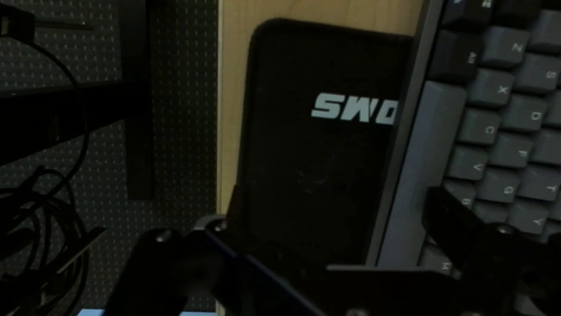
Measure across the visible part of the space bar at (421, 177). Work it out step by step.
True size ≈ 2.0 cm
Endpoints: (401, 172), (440, 182)
Apparent size = √((440 − 401)² + (182 − 172)²) = 40 px
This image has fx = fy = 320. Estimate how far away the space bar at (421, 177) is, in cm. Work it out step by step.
Distance from the camera = focal length × true size ÷ apparent size = 320 × 2.0 ÷ 40 = 16.0 cm
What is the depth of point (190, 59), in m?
0.906
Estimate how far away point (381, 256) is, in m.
0.185
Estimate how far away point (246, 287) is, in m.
0.096
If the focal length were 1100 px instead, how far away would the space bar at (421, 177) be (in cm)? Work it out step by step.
Distance from the camera = focal length × true size ÷ apparent size = 1100 × 2.0 ÷ 40 = 55.0 cm
